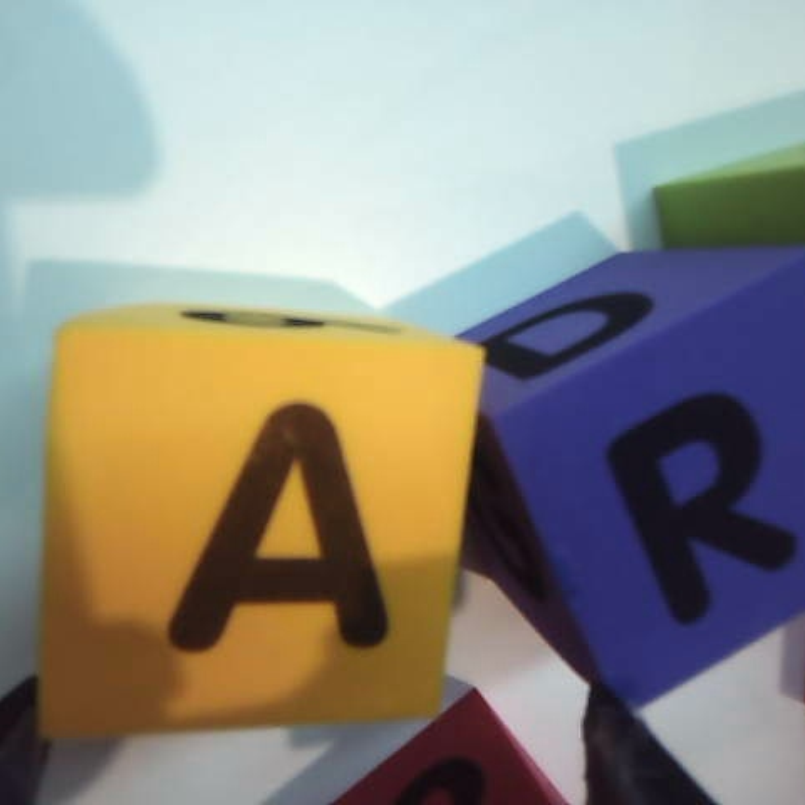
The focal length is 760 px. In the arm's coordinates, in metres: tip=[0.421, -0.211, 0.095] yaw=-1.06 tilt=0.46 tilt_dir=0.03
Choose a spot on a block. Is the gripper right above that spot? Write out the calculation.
Block: pixel (259, 529)
Where the gripper would land: (311, 701)
Gap right in the image ≈ -0.007 m
Gap up in the image ≈ 0.022 m
Image right, in the arm's axes = (cos(yaw), sin(yaw)) = (cos(-1.06), sin(-1.06)) = (0.489, -0.872)
Image up, in the arm's axes = (-sin(yaw), cos(yaw)) = (0.872, 0.489)
Move = gap right · image right + gap up · image up = -0.007 · (0.489, -0.872) + 0.022 · (0.872, 0.489) = (0.016, 0.017) m
New position = tip + move = (0.421, -0.211) + (0.016, 0.017) = (0.437, -0.194) m
Length of the move = √(0.016² + 0.017²) = 0.023 m
Lined up (within 0.02 m)? 0.023 ≥ 0.02, so no
